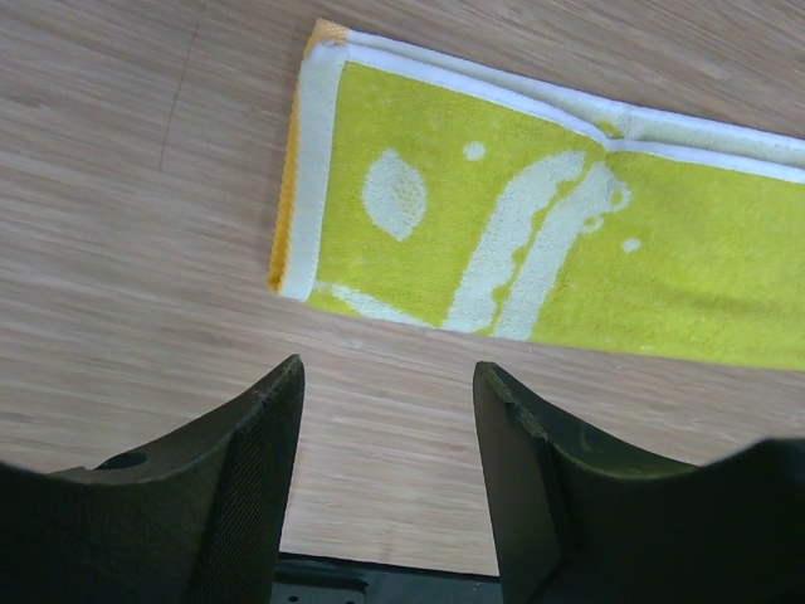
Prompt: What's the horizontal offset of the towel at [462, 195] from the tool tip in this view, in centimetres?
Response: I'd say 3.2 centimetres right.

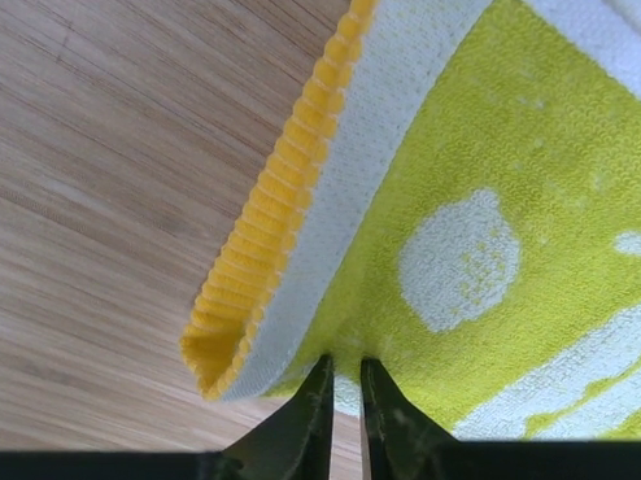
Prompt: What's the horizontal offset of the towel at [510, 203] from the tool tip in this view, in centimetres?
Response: I'd say 3.7 centimetres right.

